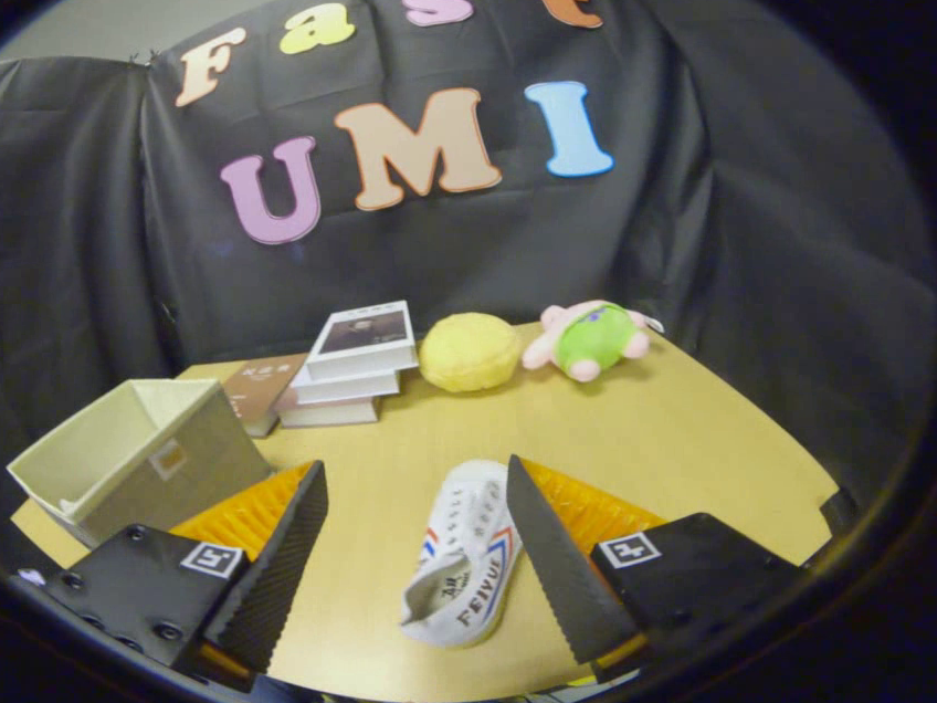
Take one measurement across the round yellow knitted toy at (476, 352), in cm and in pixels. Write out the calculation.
Actual span: about 16.4 cm
Edges: (419, 352), (520, 352)
Apparent span = 520 - 419 = 101 px
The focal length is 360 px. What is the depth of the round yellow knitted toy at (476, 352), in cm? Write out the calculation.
Distance = focal length * actual span / apparent span = 360 * 16.4 / 101 = 58.5 cm
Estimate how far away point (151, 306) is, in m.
0.960
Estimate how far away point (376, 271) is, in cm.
99.4
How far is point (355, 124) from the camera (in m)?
0.833
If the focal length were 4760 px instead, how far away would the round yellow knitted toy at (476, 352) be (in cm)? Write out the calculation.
Distance = focal length * actual span / apparent span = 4760 * 16.4 / 101 = 772.9 cm
